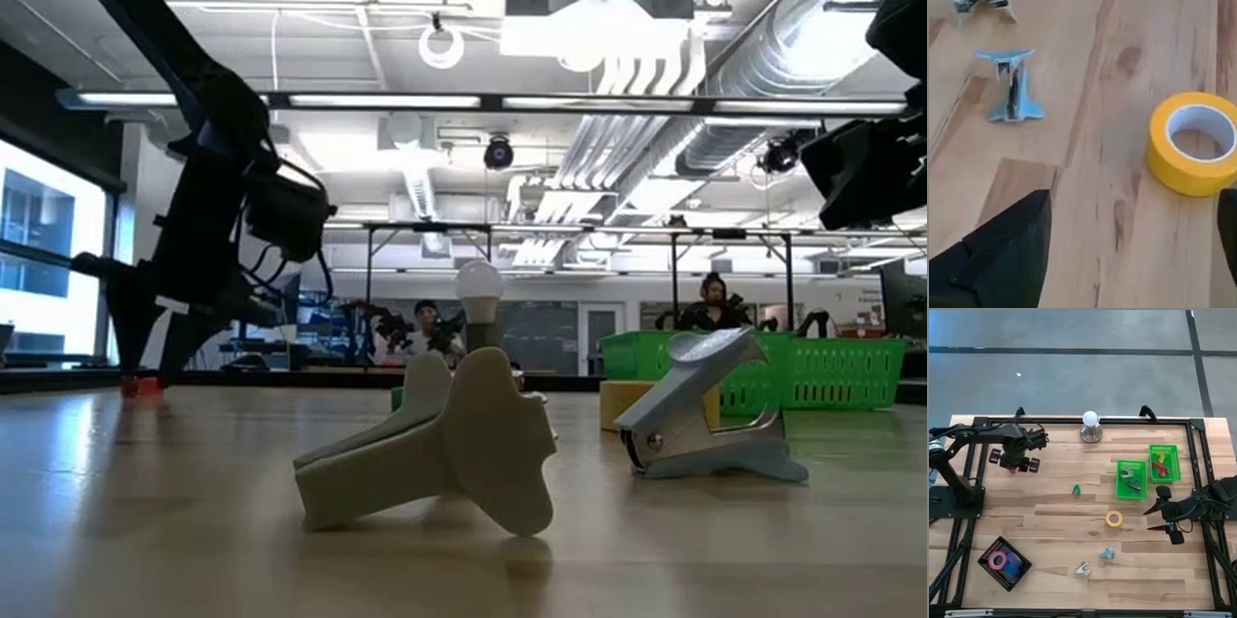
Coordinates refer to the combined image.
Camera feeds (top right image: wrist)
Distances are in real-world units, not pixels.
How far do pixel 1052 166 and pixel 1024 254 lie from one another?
0.171 meters

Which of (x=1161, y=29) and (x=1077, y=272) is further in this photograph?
(x=1161, y=29)

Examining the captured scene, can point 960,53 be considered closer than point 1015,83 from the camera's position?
No

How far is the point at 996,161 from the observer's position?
0.256m

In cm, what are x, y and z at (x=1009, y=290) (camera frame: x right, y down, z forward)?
(-1.3, 2.5, 7.4)

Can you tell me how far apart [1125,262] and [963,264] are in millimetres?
163

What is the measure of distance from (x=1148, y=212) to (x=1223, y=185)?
0.150 feet

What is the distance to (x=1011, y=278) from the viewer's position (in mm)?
74

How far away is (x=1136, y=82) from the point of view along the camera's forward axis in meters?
0.287

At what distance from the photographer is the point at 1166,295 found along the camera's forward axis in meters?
0.208

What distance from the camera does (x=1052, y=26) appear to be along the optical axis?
322 mm

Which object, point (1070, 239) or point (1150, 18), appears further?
point (1150, 18)

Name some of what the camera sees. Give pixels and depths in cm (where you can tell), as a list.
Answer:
- blue stapler remover [1007,86]
- yellow tape roll [1199,143]: 25.6 cm

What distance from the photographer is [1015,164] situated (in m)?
0.254

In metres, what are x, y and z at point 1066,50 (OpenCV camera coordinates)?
(-0.013, -0.081, 0.307)

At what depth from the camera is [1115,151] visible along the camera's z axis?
0.256 meters

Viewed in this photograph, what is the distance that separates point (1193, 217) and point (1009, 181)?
11.3 cm

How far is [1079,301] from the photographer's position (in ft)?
0.686
